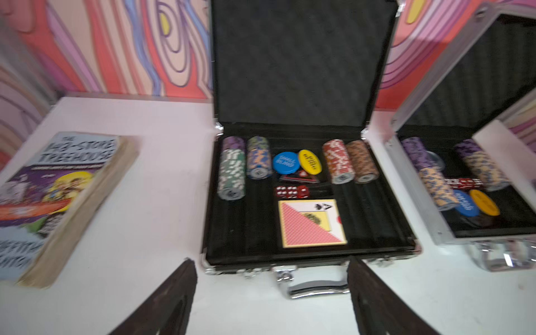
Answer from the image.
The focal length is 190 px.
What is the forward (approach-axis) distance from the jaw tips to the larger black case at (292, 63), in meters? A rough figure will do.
Something like 0.29 meters.

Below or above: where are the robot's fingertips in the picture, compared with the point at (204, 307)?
The robot's fingertips appear above the point at (204, 307) in the picture.

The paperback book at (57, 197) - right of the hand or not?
no

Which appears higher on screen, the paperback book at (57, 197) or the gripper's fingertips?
In the image, the paperback book at (57, 197) appears higher than the gripper's fingertips.

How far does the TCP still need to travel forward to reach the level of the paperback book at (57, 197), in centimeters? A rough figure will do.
I'd say 14 centimeters.

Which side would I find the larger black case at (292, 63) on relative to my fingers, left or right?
Right!

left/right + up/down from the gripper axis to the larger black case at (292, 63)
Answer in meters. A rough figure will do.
Shift 0.04 meters right and 0.09 meters up.

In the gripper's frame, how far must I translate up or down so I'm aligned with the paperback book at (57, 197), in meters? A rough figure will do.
Go 0.06 meters down.

